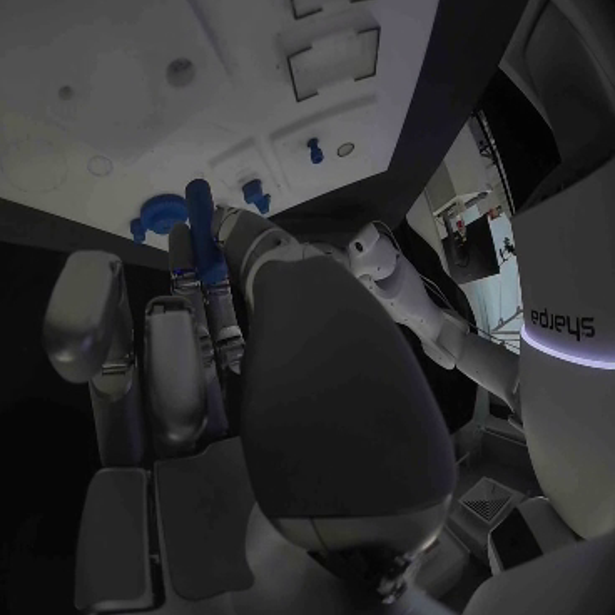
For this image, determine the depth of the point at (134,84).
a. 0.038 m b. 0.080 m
b. 0.080 m
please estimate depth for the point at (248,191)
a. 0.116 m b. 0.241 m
b. 0.241 m
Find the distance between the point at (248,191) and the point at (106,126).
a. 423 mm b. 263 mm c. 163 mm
c. 163 mm
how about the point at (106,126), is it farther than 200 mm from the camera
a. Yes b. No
b. No
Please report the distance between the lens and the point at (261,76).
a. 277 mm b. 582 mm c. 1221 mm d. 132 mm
d. 132 mm
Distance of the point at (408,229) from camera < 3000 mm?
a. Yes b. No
a. Yes
